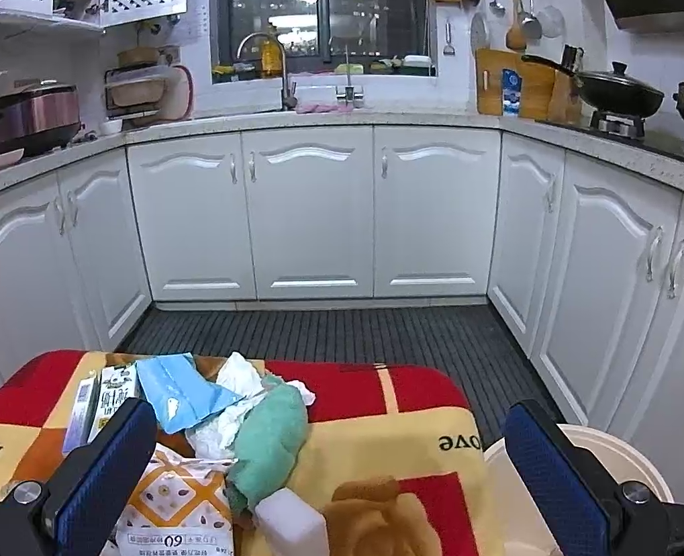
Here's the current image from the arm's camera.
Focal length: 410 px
1. Find the depth of pixel <397, 32>. Use m. Answer in JSON.
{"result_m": 1.8}
2. Please report the distance between the lens and pixel <499, 340>. Use m. Answer in JSON.
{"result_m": 1.4}
3. How far back from the lens is pixel <478, 68>? Use m. Answer in JSON.
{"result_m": 1.5}
4. Need depth of pixel <409, 251> from the camera. Use m. Answer in JSON.
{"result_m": 1.5}
5. Given pixel <83, 467> and pixel <429, 178>, return the one farther from the camera. Answer in JSON.
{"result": "pixel <429, 178>"}
